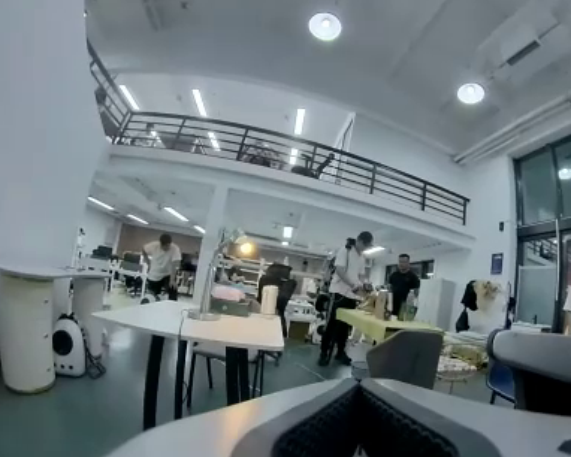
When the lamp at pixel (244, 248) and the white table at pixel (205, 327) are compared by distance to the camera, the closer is the white table.
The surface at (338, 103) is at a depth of 4.6 m.
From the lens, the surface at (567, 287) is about 1.7 m away.
